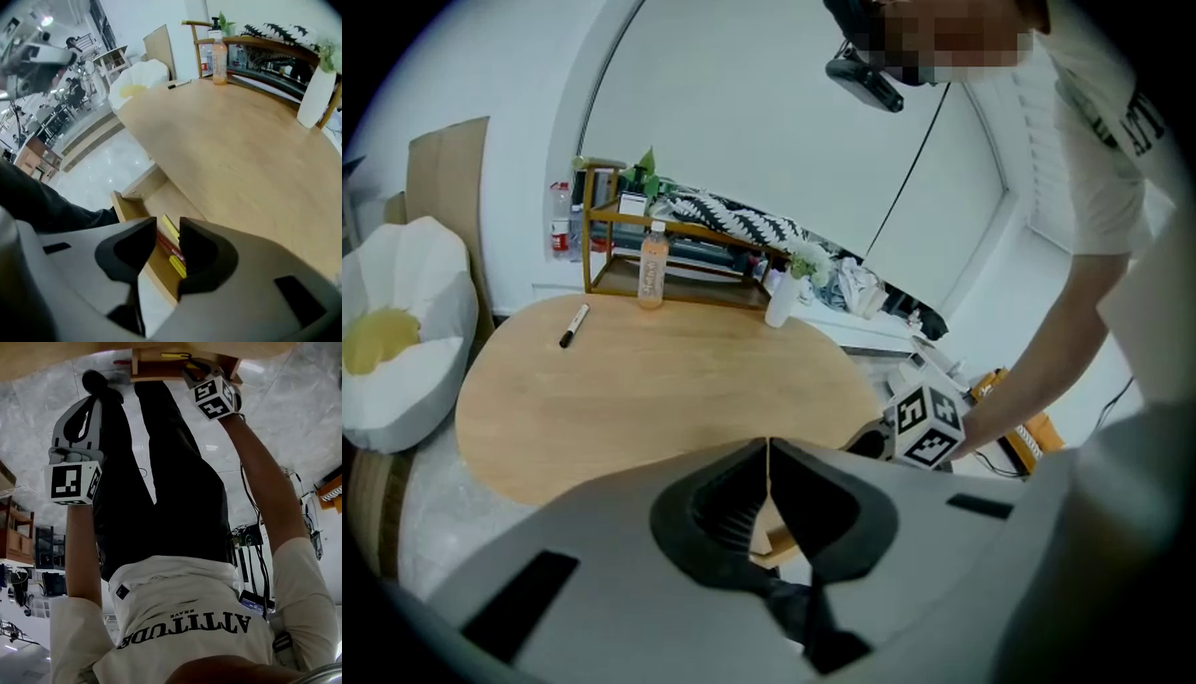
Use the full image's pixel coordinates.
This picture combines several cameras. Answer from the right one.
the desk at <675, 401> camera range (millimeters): 331
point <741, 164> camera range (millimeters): 754
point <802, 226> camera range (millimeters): 1053
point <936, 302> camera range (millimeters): 2100
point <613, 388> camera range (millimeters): 295
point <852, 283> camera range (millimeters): 1260
